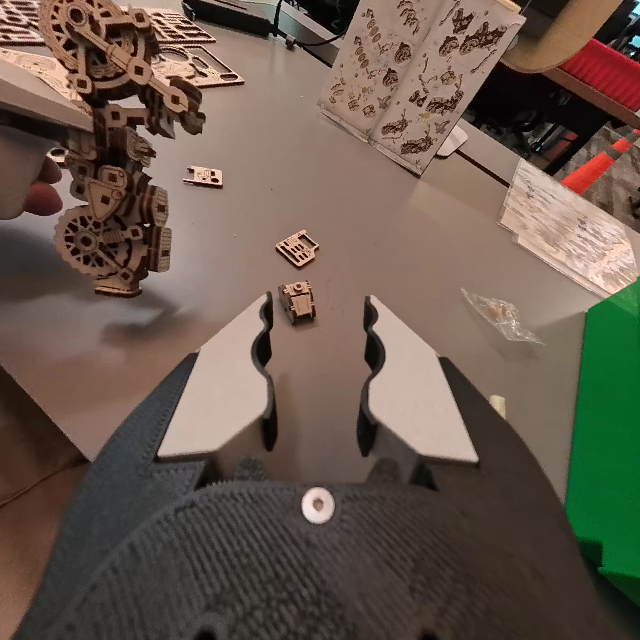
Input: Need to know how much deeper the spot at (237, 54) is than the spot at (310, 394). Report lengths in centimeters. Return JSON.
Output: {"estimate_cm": 23.0}
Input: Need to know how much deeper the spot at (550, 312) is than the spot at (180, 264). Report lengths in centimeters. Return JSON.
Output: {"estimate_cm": 9.9}
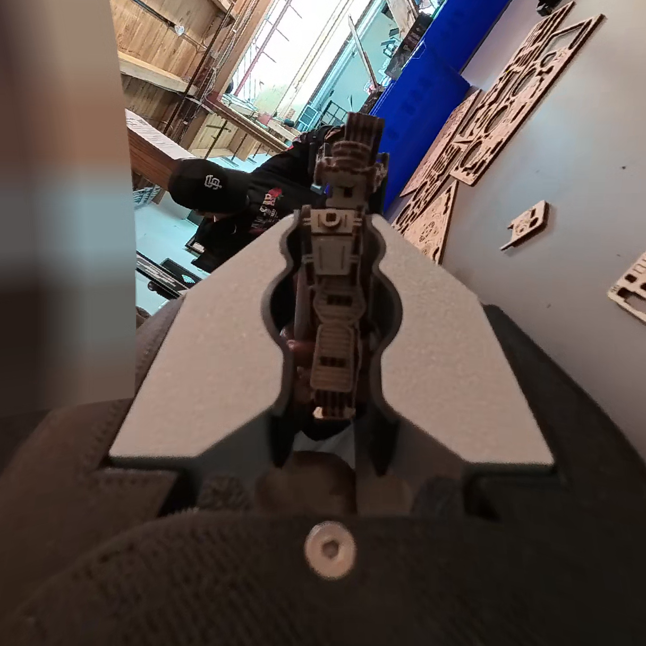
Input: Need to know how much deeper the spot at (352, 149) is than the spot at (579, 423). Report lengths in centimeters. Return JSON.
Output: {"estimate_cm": 7.1}
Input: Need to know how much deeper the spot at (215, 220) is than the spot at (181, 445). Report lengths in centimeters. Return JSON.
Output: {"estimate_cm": 57.0}
